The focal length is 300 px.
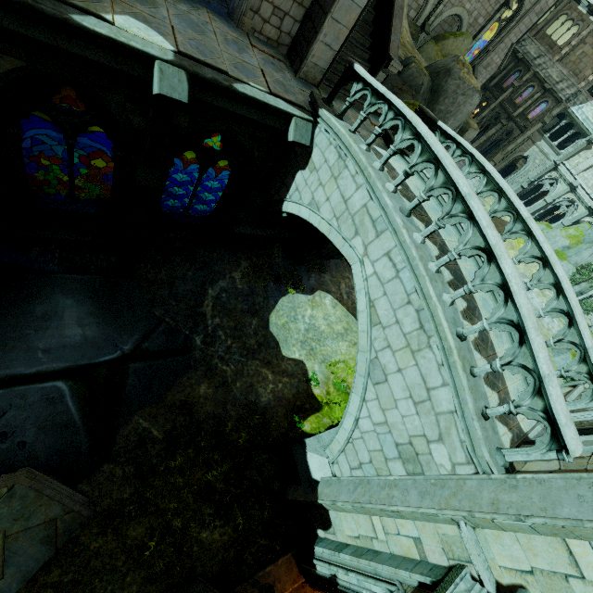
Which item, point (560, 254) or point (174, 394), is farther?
point (560, 254)

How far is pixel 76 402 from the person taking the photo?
772cm

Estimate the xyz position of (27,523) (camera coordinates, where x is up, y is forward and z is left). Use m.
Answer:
(-4.72, 6.16, 5.59)

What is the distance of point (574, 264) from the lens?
98.4ft

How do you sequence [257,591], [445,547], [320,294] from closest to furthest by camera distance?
1. [445,547]
2. [257,591]
3. [320,294]

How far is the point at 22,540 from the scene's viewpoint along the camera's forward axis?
6.02 meters

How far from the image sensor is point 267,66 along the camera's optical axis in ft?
25.5

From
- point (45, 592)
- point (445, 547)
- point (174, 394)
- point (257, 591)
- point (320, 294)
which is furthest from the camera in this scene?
point (320, 294)

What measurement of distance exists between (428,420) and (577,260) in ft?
117

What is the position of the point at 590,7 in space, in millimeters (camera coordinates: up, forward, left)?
(27591, 28344, -28122)

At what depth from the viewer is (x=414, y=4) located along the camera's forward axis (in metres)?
22.5

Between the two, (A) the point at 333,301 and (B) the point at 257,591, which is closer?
(B) the point at 257,591

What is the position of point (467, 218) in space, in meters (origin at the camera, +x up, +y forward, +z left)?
(1.37, 5.20, -3.00)

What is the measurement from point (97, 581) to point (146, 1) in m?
12.0

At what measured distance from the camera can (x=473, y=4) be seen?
77.5 feet

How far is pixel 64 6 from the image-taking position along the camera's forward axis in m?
4.78

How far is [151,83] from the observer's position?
6012mm

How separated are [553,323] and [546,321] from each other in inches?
63.7

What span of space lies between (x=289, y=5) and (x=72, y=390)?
11.6 metres

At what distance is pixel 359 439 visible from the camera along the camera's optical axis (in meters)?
7.10

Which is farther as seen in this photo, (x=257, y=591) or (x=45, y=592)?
(x=257, y=591)

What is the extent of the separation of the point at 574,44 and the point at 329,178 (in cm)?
4130

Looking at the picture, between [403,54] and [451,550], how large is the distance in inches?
705
